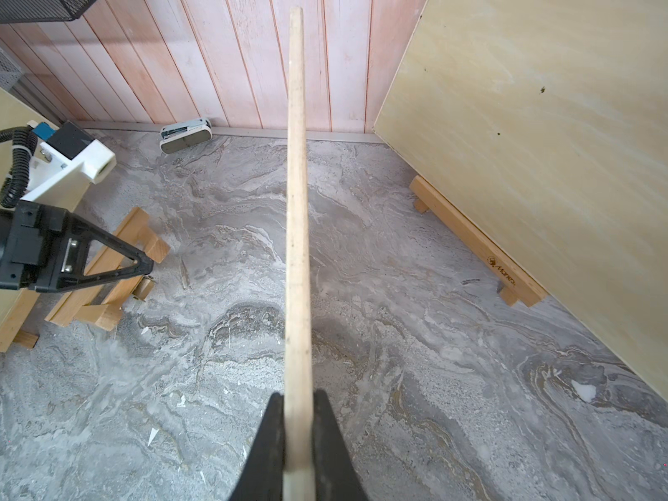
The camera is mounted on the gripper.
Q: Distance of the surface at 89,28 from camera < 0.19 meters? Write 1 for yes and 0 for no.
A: 0
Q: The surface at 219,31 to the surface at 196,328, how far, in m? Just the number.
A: 0.433
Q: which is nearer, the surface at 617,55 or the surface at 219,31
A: surface at 617,55
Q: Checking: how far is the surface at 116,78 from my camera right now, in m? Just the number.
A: 0.510
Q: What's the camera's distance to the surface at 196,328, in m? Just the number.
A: 0.387
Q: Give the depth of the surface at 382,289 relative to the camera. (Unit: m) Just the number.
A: 0.397
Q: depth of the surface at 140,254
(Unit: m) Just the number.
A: 0.248
